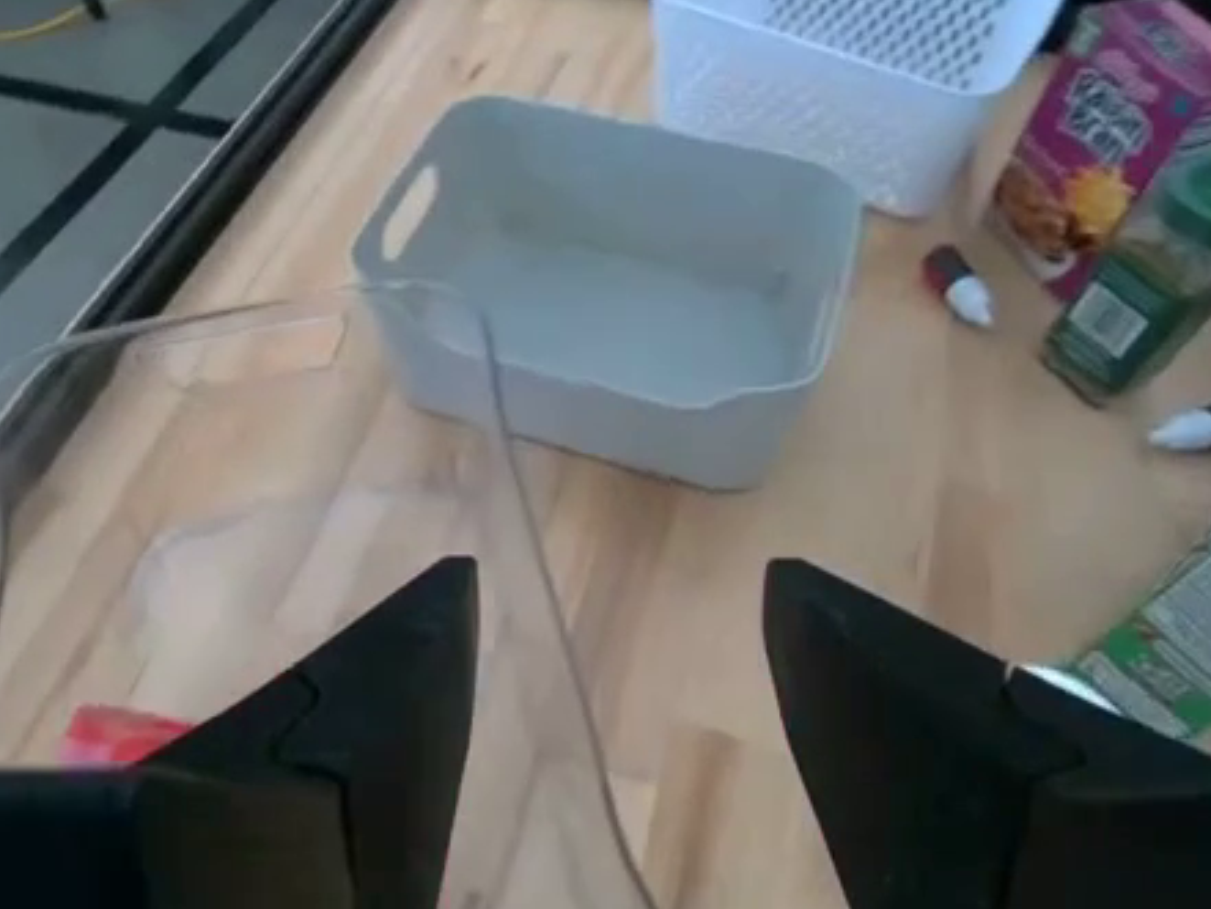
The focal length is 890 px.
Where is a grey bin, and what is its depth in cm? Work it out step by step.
Location: (643, 248)
Edges: (553, 443), (639, 125)
Span in the image = sqrt((639 - 553)^2 + (443 - 125)^2) = 329 px
Real span: about 15.5 cm
Depth = focal length * real span / span in the image = 890 * 15.5 / 329 = 41.9 cm
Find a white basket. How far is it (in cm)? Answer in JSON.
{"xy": [863, 94], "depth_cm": 44.5}
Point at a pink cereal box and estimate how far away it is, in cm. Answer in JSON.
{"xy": [1157, 86], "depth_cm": 37.6}
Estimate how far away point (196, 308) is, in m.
0.455
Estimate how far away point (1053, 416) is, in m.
0.414
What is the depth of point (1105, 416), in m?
0.414
